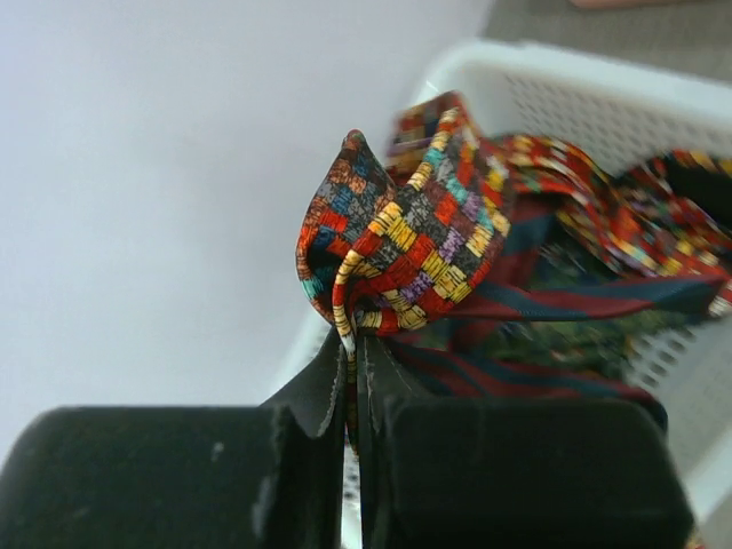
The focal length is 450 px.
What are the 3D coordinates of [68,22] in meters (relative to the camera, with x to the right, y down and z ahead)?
(-0.139, -0.119, 0.207)

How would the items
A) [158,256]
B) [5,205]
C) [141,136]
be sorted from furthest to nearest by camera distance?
[158,256], [141,136], [5,205]

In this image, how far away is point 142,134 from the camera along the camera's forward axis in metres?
0.246

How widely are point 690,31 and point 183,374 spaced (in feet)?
1.427

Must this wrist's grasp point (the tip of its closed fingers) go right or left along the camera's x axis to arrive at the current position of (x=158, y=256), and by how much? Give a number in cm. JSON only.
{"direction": "left", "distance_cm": 12.7}

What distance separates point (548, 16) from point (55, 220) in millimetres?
402

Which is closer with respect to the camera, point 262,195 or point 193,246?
point 193,246

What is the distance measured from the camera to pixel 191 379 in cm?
33.0

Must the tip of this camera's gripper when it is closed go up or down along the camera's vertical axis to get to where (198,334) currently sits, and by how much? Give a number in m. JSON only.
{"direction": "down", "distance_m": 0.023}

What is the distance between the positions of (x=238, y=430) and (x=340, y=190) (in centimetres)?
10.0

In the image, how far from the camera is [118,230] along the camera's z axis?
0.256m

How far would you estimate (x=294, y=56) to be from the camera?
0.290 metres

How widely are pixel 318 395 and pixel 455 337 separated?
0.778 ft

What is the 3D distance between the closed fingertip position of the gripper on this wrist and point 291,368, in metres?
0.262

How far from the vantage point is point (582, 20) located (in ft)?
1.191

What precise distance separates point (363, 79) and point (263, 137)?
0.093 meters

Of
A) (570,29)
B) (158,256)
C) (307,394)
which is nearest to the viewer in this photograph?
(307,394)

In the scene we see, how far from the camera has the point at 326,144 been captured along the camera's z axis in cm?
33.4

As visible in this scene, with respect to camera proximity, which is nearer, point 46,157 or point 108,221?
point 46,157

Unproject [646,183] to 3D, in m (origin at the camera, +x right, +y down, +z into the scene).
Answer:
(0.175, -0.058, 0.278)

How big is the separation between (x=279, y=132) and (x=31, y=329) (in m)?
0.188

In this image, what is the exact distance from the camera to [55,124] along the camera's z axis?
0.218 m

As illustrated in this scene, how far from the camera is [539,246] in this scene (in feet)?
0.997

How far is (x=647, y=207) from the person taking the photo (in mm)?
282

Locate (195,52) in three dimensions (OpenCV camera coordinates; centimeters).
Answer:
(-9.6, -12.6, 24.8)

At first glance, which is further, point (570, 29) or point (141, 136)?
point (570, 29)

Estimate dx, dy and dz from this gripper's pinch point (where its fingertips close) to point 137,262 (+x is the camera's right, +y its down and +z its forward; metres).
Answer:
(-0.136, -0.027, 0.122)
